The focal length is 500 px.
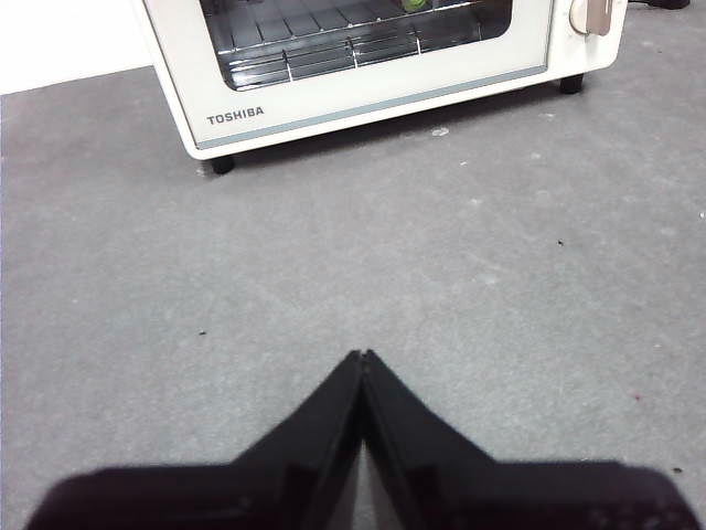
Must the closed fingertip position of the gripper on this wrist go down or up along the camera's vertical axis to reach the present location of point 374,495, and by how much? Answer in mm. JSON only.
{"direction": "down", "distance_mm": 21}

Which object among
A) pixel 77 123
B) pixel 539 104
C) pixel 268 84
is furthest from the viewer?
pixel 77 123

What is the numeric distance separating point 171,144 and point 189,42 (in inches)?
6.31

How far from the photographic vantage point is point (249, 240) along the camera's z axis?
345mm

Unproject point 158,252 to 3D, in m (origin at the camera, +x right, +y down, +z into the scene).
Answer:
(-0.140, -0.009, 0.347)

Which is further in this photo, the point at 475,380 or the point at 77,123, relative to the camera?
the point at 77,123

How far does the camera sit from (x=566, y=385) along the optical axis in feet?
0.760

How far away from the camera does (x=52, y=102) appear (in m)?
0.601

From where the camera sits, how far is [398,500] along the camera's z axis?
7.9 cm

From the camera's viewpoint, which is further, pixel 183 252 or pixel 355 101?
pixel 355 101

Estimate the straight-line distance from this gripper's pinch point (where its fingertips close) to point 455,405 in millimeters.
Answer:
121

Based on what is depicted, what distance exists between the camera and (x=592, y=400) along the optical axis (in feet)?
0.737

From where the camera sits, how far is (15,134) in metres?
0.539

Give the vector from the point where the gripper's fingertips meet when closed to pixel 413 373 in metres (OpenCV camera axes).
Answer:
(0.024, 0.024, 0.123)

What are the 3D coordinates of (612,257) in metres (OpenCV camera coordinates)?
(0.146, -0.005, 0.292)

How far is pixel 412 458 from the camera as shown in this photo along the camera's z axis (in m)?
0.079

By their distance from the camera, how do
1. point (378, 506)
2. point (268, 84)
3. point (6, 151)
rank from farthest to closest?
1. point (6, 151)
2. point (268, 84)
3. point (378, 506)

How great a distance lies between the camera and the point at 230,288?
0.310 m

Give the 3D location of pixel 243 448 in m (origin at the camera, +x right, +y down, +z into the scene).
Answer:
(-0.053, 0.083, 0.227)

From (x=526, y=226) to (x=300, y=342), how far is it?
0.162m

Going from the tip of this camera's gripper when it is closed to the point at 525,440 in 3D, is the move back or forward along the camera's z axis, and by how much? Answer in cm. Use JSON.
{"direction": "forward", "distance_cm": 9.1}

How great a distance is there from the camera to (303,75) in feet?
1.223

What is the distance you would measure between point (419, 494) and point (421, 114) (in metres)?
0.434

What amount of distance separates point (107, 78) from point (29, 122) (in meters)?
0.121

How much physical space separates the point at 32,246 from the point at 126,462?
0.221 metres

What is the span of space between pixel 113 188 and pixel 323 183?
183mm
